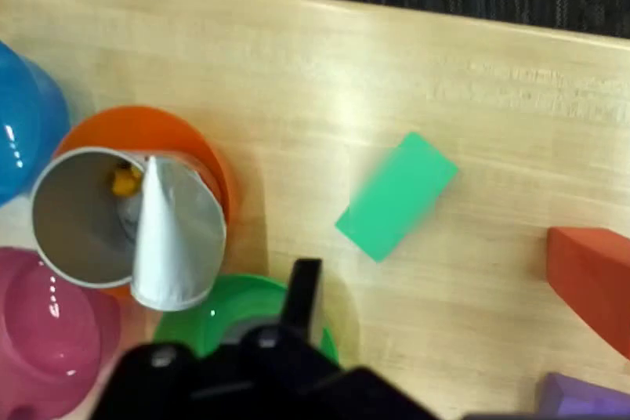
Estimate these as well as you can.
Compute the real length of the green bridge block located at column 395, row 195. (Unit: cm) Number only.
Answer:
7.3
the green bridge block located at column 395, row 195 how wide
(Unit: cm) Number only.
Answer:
3.9
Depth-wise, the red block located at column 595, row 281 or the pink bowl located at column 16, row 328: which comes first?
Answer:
red block
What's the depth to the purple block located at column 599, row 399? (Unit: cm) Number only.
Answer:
34.8
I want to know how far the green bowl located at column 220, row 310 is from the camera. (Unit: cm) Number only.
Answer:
39.1
